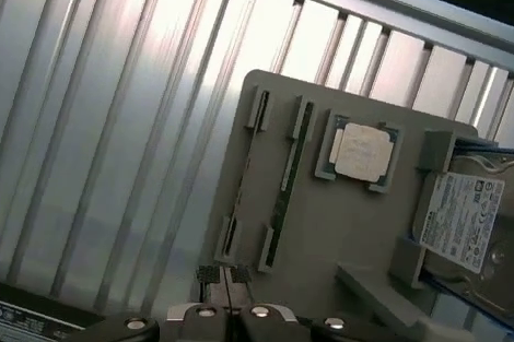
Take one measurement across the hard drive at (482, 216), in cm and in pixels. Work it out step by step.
True size: about 11.1 cm
Edges: (482, 149), (482, 309)
Size in pixels = 309 - 149 = 160 px
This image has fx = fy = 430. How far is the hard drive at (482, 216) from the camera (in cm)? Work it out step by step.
Depth = focal length * true size / size in pixels = 430 * 11.1 / 160 = 29.8 cm
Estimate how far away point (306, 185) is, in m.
0.36
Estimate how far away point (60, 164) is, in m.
0.36
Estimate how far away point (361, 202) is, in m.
0.36
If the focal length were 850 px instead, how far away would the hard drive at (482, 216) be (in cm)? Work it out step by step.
Depth = focal length * true size / size in pixels = 850 * 11.1 / 160 = 59.0 cm
